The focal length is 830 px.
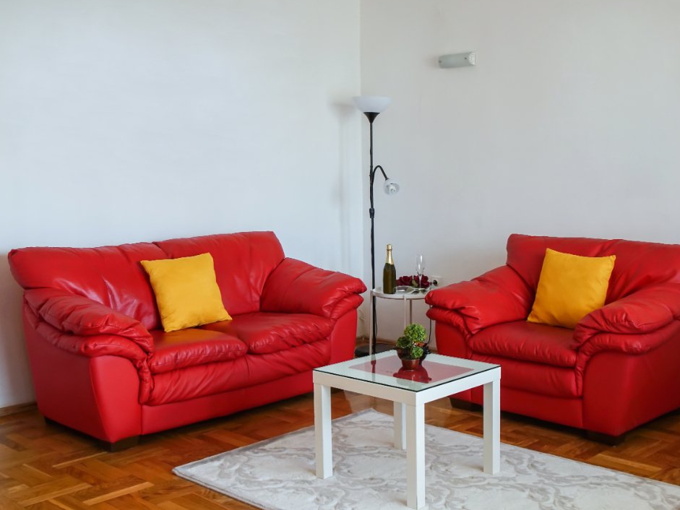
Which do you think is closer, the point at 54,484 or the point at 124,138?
the point at 54,484

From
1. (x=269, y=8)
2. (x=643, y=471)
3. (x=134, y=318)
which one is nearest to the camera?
(x=643, y=471)

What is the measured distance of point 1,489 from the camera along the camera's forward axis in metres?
3.56

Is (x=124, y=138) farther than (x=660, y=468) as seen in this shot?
Yes

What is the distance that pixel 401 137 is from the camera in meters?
6.17

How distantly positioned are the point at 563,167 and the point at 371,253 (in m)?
1.58

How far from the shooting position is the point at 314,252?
621cm

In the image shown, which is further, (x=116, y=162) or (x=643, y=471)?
(x=116, y=162)

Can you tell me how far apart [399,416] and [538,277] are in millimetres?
1376

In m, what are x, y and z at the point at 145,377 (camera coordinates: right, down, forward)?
(-0.94, 0.59, 4.00)

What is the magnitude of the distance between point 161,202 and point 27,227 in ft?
2.86

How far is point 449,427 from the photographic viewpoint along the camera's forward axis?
4.30 meters

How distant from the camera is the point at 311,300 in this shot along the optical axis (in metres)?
4.90

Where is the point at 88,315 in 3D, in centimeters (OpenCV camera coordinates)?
(-118, 28, 389)

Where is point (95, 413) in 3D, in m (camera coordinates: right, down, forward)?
(-1.16, 0.75, 3.95)

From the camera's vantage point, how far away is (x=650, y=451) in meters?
3.83

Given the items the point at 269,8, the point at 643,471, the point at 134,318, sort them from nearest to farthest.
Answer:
the point at 643,471, the point at 134,318, the point at 269,8

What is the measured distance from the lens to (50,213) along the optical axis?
480 centimetres

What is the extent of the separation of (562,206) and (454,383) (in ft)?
7.36

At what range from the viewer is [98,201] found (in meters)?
4.99

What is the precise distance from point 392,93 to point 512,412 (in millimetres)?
2821

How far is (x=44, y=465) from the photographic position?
12.6ft

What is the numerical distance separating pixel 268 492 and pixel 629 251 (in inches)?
94.1
